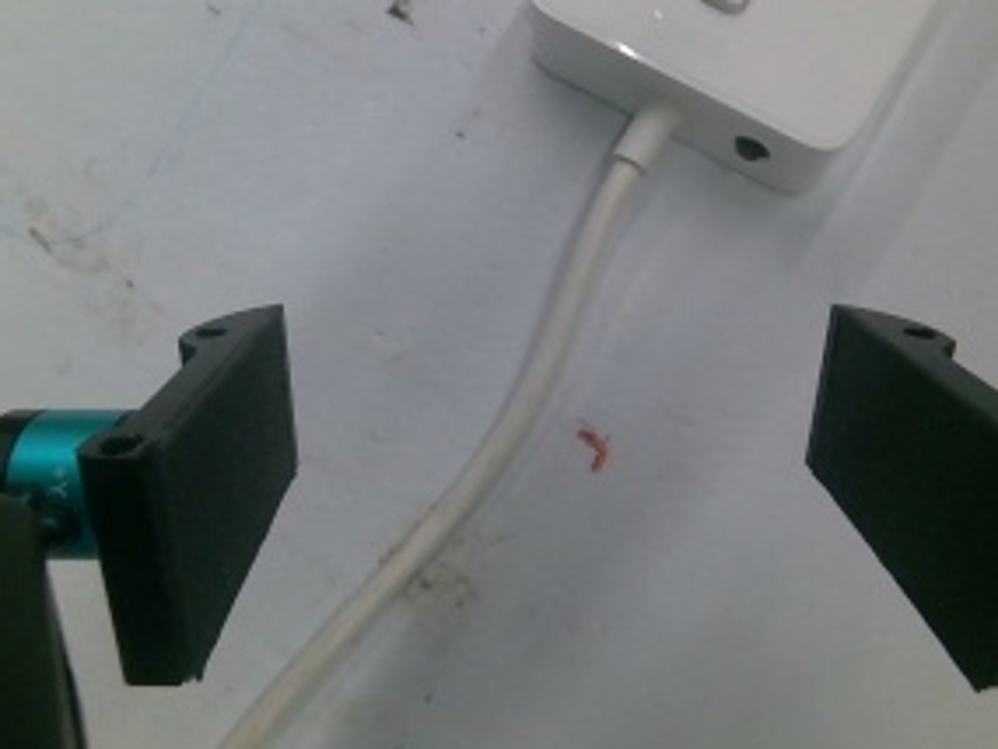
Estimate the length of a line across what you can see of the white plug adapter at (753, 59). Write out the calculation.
True size ≈ 8.7 cm
Opposite edges: (541, 59), (908, 59)
Size in the image = 908 − 541 = 367 px
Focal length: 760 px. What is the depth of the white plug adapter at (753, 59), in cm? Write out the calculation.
Depth = focal length × true size ÷ size in the image = 760 × 8.7 ÷ 367 = 18.0 cm
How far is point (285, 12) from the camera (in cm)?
22.4
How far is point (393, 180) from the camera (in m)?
0.212
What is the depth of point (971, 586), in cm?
7.9
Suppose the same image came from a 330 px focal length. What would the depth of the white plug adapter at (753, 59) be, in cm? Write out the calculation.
Depth = focal length × true size ÷ size in the image = 330 × 8.7 ÷ 367 = 7.8 cm
